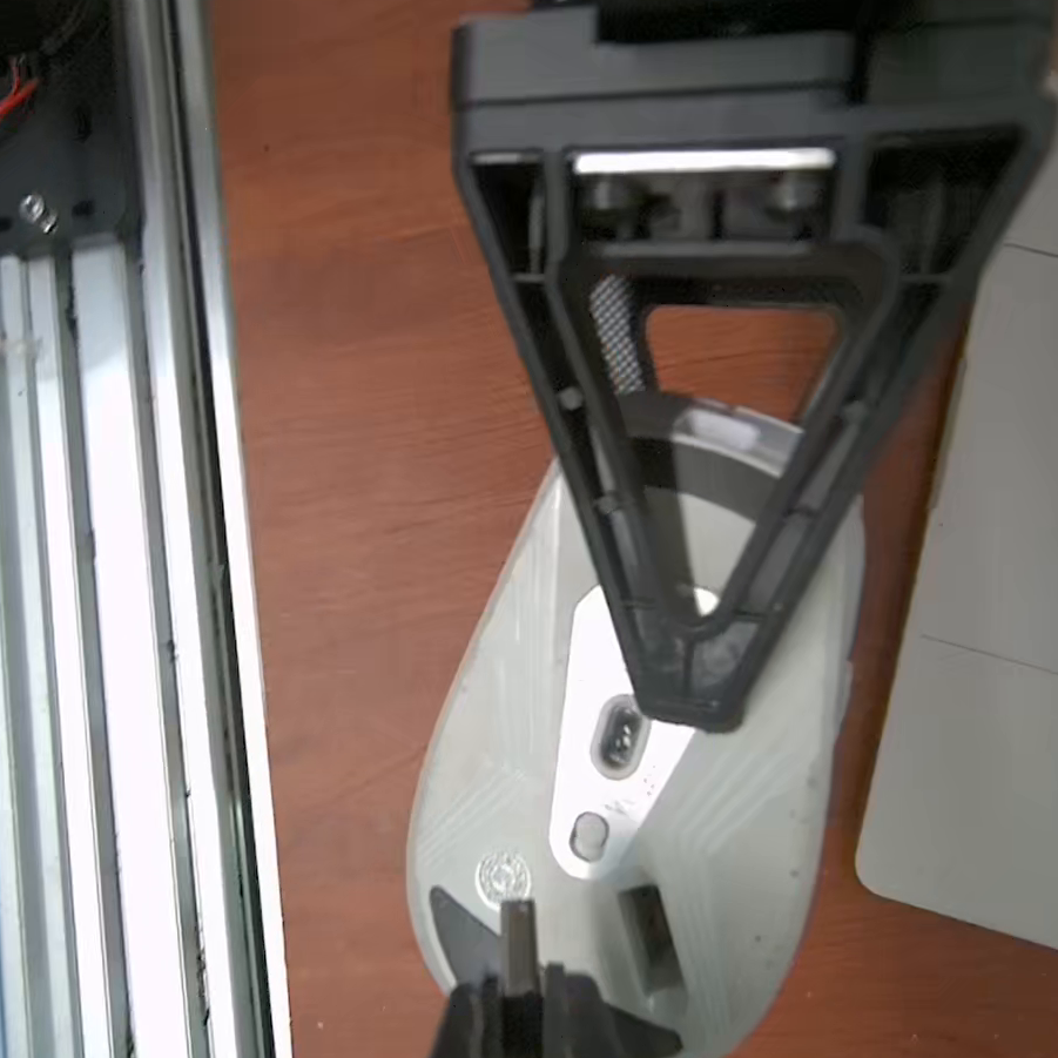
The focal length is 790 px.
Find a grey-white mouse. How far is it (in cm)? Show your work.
Position in the image: (728, 815)
Opposite edges: (430, 742), (827, 810)
Size in pixels = √((827 − 430)² + (810 − 742)²) = 403 px
Actual size ≈ 6.3 cm
Depth = focal length × actual size ÷ size in pixels = 790 × 6.3 ÷ 403 = 12.3 cm
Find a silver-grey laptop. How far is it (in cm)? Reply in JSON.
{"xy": [1022, 767], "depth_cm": 27.2}
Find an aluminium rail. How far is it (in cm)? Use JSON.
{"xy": [120, 621], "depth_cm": 30.5}
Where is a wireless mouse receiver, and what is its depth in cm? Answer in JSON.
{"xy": [517, 950], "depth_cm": 9.7}
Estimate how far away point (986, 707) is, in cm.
27.4
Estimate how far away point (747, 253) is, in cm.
9.6
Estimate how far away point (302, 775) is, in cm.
29.8
